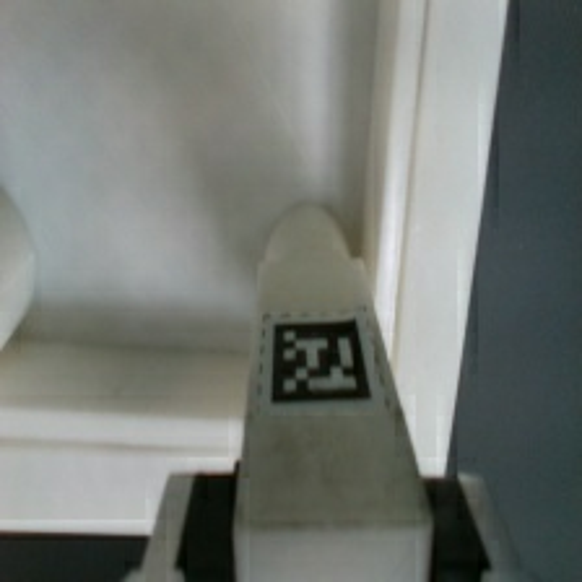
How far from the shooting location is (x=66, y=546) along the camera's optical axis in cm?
18.1

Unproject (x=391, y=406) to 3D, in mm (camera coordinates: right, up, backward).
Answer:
(18, -13, -76)

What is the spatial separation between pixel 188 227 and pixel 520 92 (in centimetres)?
12.0

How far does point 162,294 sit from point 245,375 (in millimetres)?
35

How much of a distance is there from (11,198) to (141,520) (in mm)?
78

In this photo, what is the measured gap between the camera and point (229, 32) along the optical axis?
0.133 metres

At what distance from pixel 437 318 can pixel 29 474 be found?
14.0cm

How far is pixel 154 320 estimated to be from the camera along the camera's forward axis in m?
0.156

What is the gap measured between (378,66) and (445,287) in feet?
0.150

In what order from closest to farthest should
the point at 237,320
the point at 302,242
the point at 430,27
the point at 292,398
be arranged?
the point at 292,398 → the point at 430,27 → the point at 302,242 → the point at 237,320

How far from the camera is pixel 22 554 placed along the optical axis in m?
0.181

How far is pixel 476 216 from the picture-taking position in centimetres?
12.1

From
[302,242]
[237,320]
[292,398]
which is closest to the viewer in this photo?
[292,398]

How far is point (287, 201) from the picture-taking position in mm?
147

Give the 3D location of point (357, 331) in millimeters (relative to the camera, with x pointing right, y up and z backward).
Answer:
(14, -5, -90)

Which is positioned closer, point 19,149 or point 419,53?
point 419,53

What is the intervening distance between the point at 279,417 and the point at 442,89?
0.072 metres

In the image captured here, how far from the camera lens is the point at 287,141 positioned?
14.2 cm

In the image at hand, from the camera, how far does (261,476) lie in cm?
6.7

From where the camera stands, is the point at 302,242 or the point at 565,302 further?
the point at 565,302

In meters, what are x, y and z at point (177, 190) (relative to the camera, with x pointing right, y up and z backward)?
(-0.041, 0.019, -0.145)

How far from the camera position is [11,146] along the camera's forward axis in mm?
139

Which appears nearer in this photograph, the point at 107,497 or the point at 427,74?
the point at 427,74
